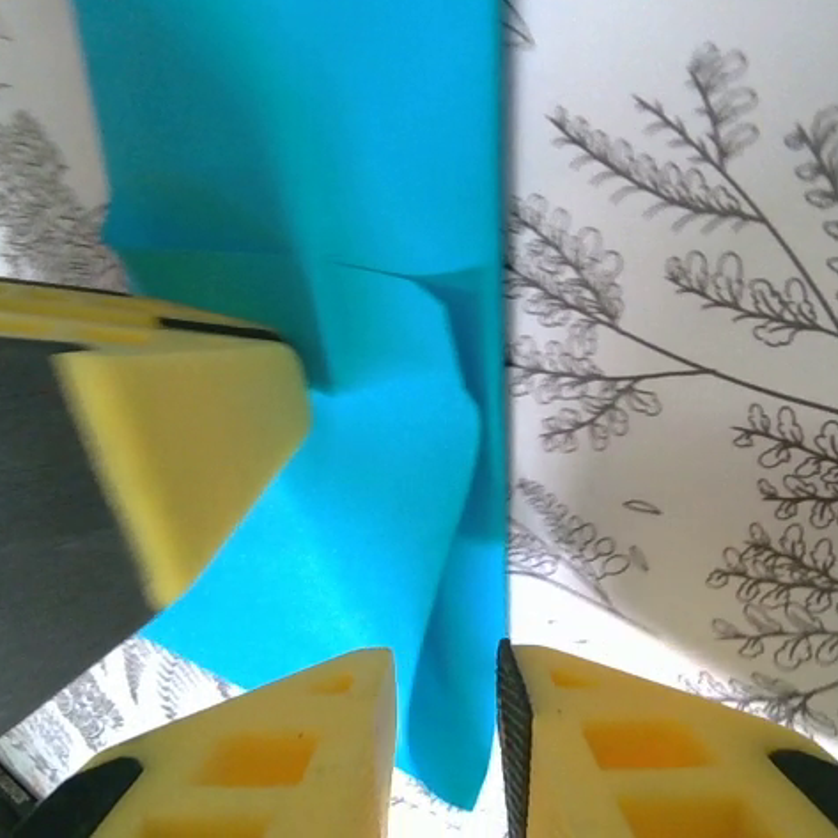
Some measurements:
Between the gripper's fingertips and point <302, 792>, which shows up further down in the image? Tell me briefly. Point <302, 792> is further down in the image.
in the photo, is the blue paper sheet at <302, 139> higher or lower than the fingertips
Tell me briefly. In the photo, the blue paper sheet at <302, 139> appears higher than the fingertips.
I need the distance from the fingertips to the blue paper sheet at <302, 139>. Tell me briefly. The gap is 8.1 cm.
